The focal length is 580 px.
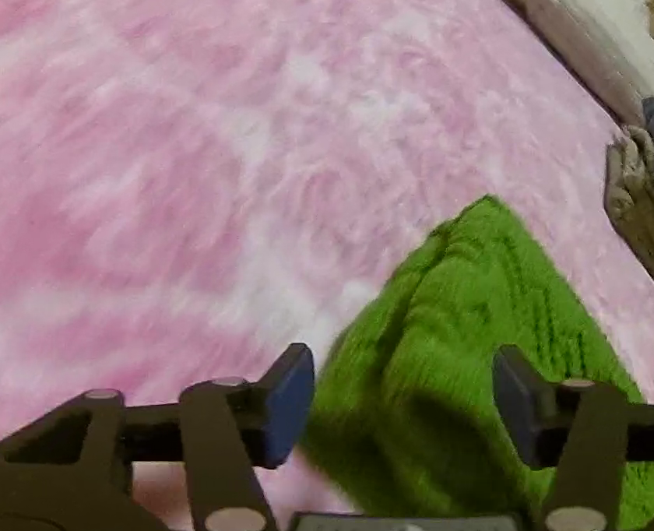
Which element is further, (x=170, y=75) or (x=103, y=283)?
(x=170, y=75)

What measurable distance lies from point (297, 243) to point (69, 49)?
0.14 meters

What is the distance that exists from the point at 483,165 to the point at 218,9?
26.2 cm

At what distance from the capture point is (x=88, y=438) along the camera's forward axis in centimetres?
8.4

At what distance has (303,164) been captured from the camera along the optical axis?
0.30 meters

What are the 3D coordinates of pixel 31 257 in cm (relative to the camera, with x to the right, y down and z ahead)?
(-9.7, -0.1, 17.4)

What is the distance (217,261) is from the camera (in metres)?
0.23

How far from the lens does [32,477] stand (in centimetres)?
6.9

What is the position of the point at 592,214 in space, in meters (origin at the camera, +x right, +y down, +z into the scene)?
(0.300, -0.056, 0.615)

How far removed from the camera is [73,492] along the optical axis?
0.221 feet

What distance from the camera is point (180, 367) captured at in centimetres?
19.9

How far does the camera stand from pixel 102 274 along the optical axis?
0.19 metres

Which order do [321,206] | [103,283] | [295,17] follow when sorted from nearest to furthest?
[103,283] < [321,206] < [295,17]

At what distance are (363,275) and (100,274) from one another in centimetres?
14.6

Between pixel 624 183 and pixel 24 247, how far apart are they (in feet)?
2.26

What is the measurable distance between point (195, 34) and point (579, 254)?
1.374 feet

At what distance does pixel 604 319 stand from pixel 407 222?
0.895 feet

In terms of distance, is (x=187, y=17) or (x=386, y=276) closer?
(x=187, y=17)

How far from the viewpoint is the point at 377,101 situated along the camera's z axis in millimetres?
385

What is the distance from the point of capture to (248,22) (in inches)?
12.35

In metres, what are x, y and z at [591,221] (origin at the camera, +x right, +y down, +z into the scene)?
(0.290, -0.046, 0.599)

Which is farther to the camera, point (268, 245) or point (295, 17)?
point (295, 17)

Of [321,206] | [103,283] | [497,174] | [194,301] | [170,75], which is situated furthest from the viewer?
[497,174]
